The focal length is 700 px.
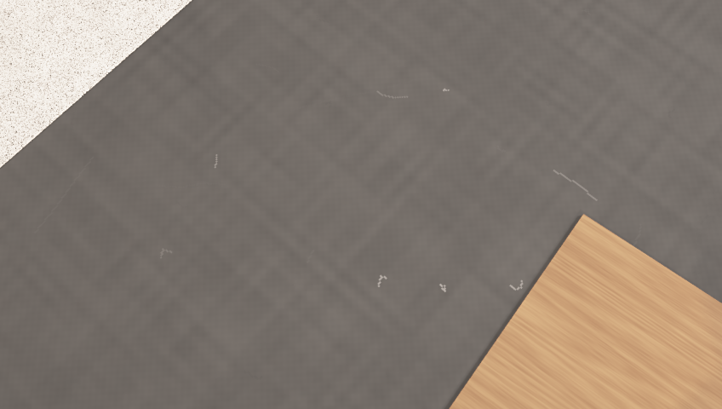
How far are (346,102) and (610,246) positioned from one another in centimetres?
10.2

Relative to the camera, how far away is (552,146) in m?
0.239

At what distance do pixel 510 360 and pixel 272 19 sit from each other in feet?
0.487

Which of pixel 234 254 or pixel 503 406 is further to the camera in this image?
pixel 234 254

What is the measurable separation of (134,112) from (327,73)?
2.75 inches

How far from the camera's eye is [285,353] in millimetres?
217

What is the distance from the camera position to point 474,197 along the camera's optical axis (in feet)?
0.764

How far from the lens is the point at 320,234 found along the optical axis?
0.230 m

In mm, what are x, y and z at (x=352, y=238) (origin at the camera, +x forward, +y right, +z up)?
(229, -3, -11)

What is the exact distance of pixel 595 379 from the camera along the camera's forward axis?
0.210 metres

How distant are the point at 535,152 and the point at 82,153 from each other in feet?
0.515

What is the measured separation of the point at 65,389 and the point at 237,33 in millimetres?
136

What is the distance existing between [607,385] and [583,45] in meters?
0.120

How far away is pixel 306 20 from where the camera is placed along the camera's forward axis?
0.260 metres

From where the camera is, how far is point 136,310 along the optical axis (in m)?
0.223

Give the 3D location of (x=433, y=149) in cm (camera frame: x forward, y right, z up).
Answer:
(24.0, 2.5, 1.9)

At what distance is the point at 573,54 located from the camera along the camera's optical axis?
0.251 m

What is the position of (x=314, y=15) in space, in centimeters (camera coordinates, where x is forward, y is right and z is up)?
(26.0, -1.7, 7.0)

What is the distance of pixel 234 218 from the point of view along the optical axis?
23.3 centimetres
